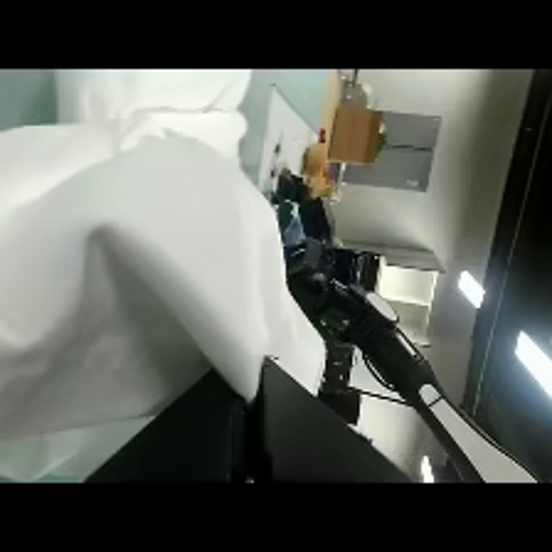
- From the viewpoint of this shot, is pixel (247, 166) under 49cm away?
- No.
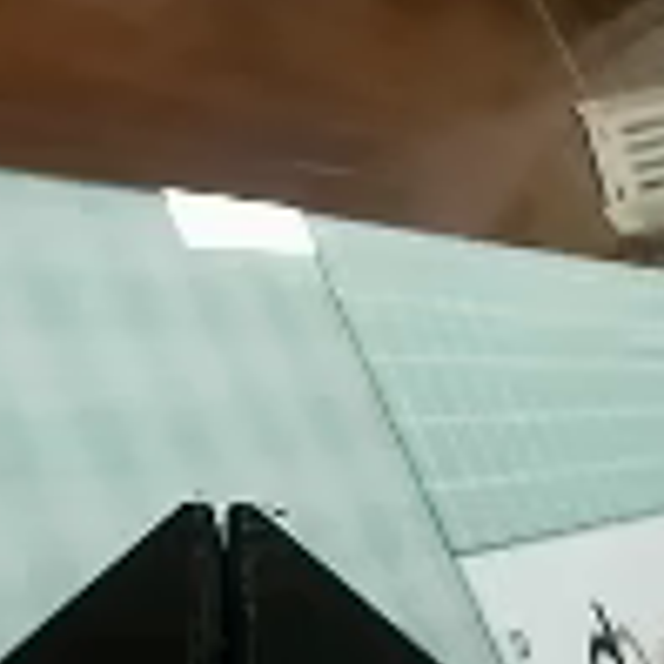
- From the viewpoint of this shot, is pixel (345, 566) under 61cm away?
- No.
